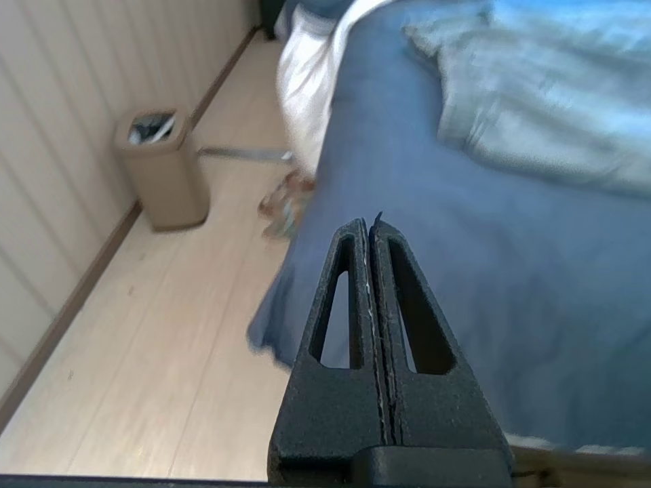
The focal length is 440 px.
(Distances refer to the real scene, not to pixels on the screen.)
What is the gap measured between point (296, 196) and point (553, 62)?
2.607 ft

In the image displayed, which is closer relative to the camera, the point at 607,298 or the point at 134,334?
the point at 607,298

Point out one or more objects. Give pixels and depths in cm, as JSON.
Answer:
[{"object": "shorts", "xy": [571, 115], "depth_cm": 47.5}]

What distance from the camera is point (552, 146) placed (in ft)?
1.499

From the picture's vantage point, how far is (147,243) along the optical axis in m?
1.224

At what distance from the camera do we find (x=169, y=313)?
1.052 meters

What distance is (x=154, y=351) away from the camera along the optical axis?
98.3 cm

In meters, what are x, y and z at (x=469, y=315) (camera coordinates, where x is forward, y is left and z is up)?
(0.387, -0.127, -0.063)

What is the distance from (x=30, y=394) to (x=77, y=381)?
4.32 inches

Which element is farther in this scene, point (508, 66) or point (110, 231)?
point (110, 231)

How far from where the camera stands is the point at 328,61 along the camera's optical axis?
3.043ft

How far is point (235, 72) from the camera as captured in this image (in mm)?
1860

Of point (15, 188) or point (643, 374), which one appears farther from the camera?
point (15, 188)

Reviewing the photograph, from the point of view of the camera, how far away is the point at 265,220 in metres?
1.273

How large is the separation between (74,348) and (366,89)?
0.884 metres

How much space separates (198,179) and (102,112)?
28.0 centimetres

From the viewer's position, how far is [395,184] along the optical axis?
0.447 meters

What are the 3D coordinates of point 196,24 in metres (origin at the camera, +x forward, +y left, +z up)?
(1.545, 0.452, 0.767)
